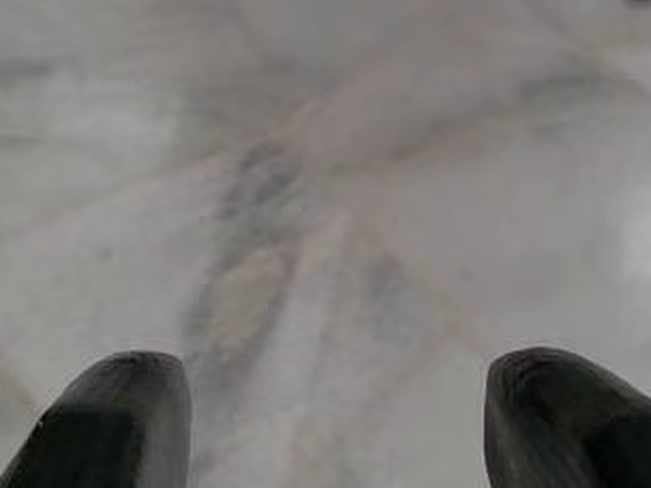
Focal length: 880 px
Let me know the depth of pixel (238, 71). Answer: about 34.2in
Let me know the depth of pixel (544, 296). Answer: about 30.7in
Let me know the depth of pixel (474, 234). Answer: about 31.6in
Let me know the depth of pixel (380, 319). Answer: about 29.7in
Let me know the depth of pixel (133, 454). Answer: about 2.6in
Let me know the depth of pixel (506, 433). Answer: about 3.6in
